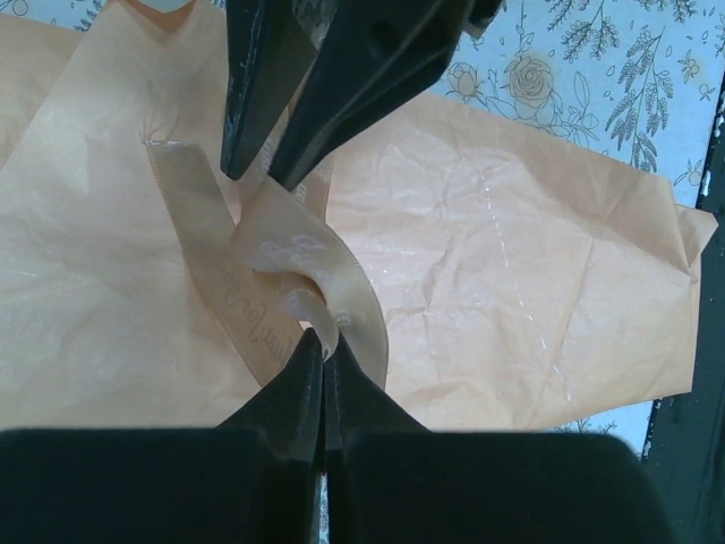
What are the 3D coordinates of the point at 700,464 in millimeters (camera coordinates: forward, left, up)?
(306, -206, -117)

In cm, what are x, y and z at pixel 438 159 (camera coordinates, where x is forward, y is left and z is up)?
(25.0, -3.8, 5.7)

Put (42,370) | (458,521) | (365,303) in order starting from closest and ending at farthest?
(458,521), (365,303), (42,370)

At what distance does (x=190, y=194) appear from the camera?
20.9 cm

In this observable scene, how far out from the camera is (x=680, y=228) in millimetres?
264

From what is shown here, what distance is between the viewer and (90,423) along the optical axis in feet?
0.59

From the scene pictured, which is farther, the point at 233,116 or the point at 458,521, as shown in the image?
the point at 233,116

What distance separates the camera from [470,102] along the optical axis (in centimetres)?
28.2

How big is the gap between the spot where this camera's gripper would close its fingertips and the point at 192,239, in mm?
89

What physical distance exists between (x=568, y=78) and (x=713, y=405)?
21.5 centimetres

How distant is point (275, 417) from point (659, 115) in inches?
12.11

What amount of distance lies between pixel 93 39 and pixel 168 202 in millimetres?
75

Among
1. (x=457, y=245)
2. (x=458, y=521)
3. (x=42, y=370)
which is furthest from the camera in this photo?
(x=457, y=245)

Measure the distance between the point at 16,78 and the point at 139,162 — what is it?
66mm

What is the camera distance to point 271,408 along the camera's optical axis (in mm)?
85

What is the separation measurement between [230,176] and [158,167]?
0.06 meters

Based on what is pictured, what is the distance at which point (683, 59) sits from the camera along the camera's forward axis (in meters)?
0.29

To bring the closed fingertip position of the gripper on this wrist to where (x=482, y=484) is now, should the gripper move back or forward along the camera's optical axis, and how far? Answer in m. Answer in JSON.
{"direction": "back", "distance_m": 0.117}

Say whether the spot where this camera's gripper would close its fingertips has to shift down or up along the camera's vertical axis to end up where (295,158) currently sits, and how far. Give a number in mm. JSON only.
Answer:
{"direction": "up", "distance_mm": 56}

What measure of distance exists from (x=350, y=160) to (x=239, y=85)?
10.5 centimetres

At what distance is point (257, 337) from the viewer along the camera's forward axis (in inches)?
6.60

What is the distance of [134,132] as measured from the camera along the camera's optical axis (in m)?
0.20

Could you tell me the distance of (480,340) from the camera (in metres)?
0.25

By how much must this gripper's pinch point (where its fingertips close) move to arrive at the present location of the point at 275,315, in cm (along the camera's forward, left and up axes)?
(0.9, 1.8, 0.6)

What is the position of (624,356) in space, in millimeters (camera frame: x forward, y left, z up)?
(268, -141, -45)

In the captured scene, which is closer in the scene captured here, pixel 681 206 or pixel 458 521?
pixel 458 521

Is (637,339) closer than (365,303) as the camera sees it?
No
